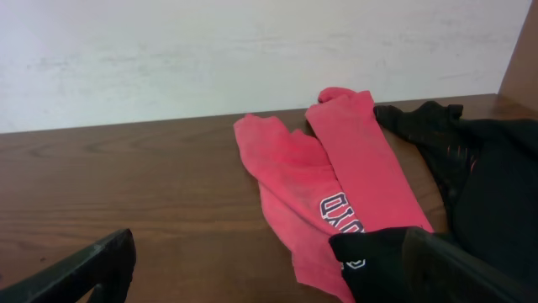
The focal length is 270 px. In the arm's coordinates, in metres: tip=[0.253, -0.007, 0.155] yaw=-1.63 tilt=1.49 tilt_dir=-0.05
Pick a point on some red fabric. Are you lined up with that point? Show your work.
Red fabric: pixel (371, 177)
Where the gripper would land if lowered straight down: below the image
Offset right in the image ~ 0.125 m
Offset up in the image ~ 0.236 m
Image right, in the arm's axes = (cos(yaw), sin(yaw)) = (cos(-1.63), sin(-1.63)) = (-0.059, -0.998)
Image up, in the arm's axes = (-sin(yaw), cos(yaw)) = (0.998, -0.059)
Move = offset right * image right + offset up * image up = 0.125 * (-0.059, -0.998) + 0.236 * (0.998, -0.059) = (0.228, -0.139) m
Goal = tip + move = (0.253, -0.007) + (0.228, -0.139) = (0.481, -0.146) m
Length of the move = sqrt(0.228**2 + (-0.139)**2) = 0.267 m
Lined up (within 0.02 m)? 0.267 >= 0.02, so no
